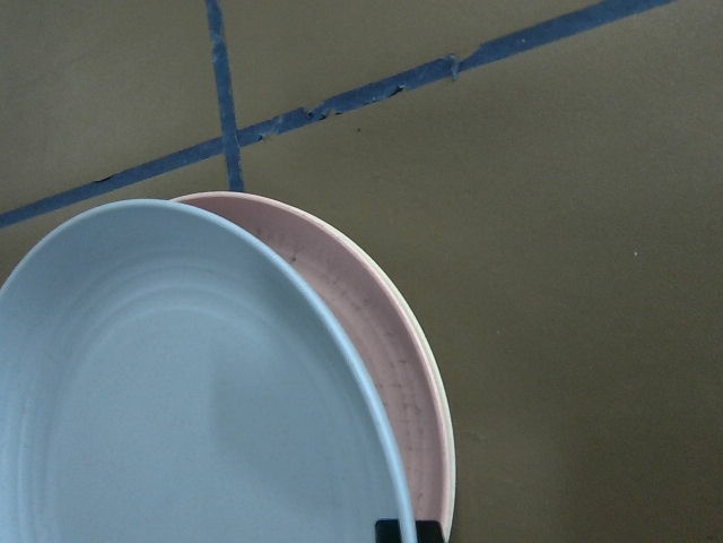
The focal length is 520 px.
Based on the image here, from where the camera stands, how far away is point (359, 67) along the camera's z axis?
25.8 cm

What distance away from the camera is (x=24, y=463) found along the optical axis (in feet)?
0.77

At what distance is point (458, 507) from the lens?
224mm

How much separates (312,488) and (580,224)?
14.7cm

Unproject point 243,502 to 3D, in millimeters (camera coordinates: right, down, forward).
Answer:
(-45, 87, 196)

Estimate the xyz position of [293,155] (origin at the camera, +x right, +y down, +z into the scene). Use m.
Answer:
(-0.036, -0.059, 0.269)

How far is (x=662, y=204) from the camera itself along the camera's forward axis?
0.20 m

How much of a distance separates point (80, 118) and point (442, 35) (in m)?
0.23

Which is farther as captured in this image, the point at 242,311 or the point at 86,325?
the point at 86,325

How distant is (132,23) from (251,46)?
0.10 meters

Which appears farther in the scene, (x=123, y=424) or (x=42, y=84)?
(x=42, y=84)

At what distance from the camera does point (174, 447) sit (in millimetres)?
210

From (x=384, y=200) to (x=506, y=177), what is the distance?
0.06m

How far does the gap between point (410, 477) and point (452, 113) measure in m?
0.16

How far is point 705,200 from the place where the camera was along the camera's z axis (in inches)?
7.78

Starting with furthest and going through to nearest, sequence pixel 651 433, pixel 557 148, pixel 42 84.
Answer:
pixel 42 84 > pixel 557 148 > pixel 651 433

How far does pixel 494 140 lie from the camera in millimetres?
230

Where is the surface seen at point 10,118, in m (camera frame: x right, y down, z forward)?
(-0.245, -0.105, 0.361)

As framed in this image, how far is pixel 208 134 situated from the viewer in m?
0.29

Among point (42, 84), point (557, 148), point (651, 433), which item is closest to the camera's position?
point (651, 433)

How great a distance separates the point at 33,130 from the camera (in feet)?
1.15

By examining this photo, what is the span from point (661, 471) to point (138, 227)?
8.73 inches

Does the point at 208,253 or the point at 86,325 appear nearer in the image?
the point at 208,253
